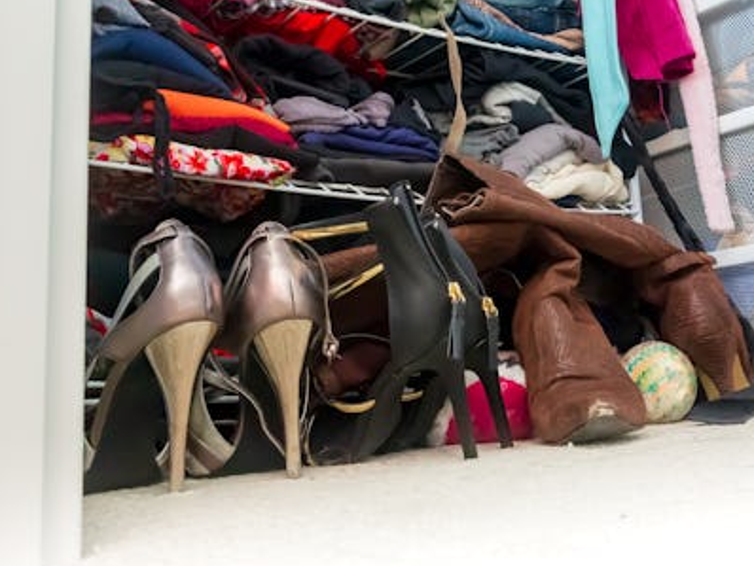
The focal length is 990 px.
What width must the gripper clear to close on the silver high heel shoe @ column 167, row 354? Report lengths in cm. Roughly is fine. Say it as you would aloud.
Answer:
Seven centimetres
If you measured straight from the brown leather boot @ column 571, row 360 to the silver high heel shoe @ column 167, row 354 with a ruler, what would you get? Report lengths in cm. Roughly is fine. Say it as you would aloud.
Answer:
Thirty-one centimetres
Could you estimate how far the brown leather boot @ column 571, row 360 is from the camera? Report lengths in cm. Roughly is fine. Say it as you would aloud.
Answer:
Seventy-nine centimetres
